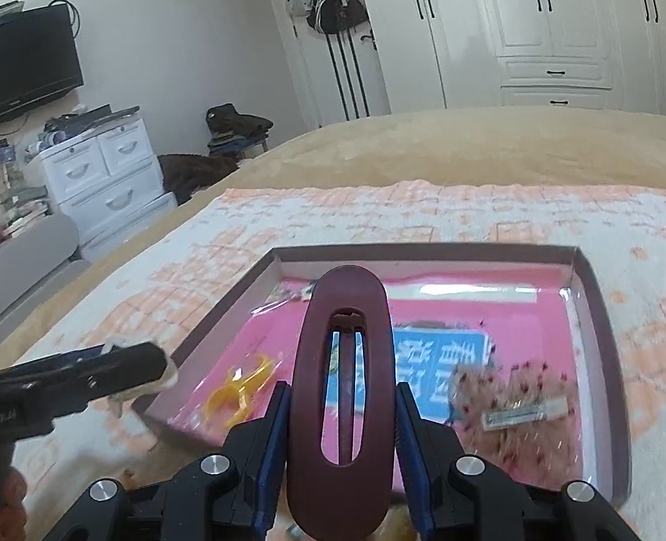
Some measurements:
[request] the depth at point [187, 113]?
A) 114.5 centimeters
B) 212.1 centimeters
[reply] B
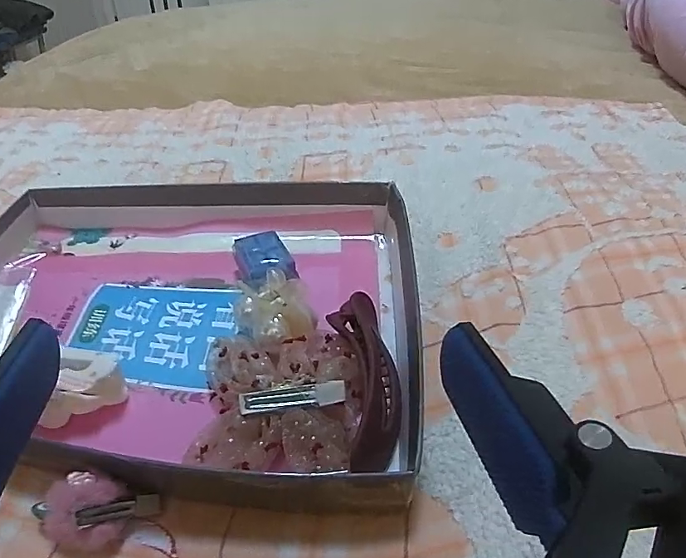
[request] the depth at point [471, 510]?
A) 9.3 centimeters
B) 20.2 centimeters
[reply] B
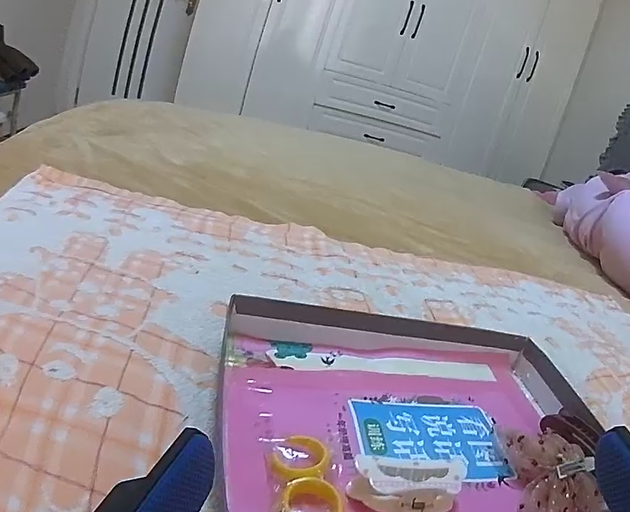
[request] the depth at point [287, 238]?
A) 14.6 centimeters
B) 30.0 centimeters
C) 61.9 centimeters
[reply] C
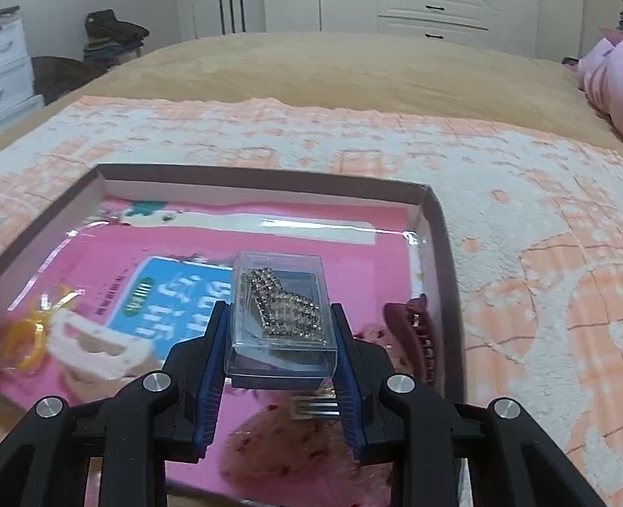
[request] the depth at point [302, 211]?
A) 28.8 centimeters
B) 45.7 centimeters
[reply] A
